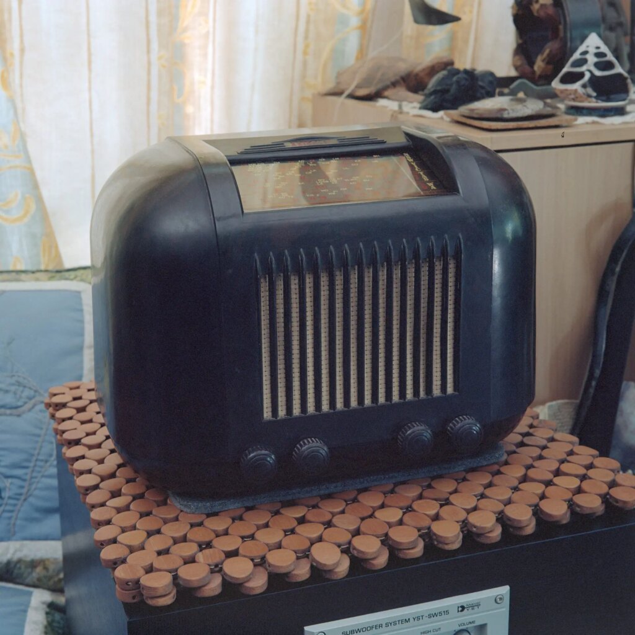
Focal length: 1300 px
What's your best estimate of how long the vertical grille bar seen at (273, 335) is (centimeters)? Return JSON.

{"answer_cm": 12.9}

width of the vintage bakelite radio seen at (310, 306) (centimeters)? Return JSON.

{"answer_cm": 35.5}

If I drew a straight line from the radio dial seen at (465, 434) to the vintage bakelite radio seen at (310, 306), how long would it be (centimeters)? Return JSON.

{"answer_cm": 17.1}

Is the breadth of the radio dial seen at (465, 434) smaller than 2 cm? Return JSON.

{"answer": false}

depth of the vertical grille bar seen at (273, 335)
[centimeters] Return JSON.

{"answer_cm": 102.6}

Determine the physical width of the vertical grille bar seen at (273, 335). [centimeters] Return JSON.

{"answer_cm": 0.6}

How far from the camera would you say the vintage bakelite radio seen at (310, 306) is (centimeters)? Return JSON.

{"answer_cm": 103.7}

